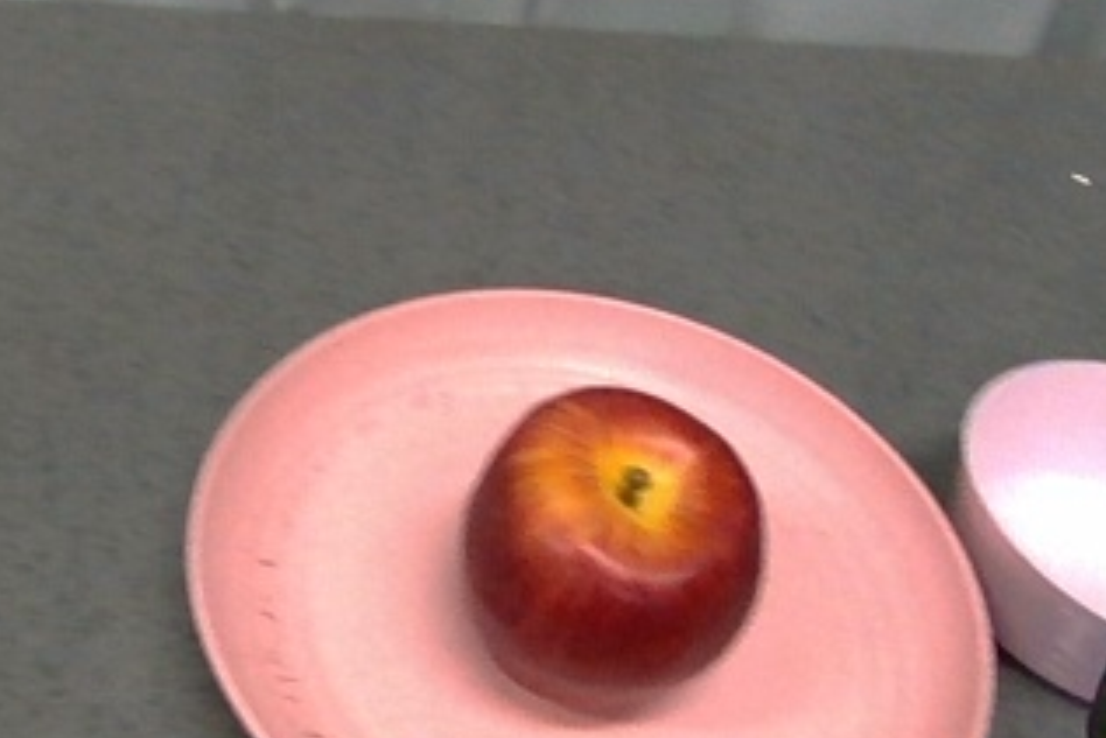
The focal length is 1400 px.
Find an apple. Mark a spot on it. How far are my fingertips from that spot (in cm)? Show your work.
Where the fingertips would meet: pixel (510, 669), depth ≈ 10.2 cm
Apple: pixel (617, 508), depth ≈ 34.5 cm
Forward = object depth - fingertip depth = 34.5 - 10.2 = 24.3 cm
Right of the fingertips ≈ 5.1 cm
Down from the fingertips ≈ 0.4 cm
Distance = sqrt(forward^2 + right^2 + down^2) = sqrt(24.3^2 + 5.1^2 + 0.4^2) = 24.8 cm
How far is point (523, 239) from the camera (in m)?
0.55
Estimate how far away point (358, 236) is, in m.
0.54
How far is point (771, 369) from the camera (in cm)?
46.2
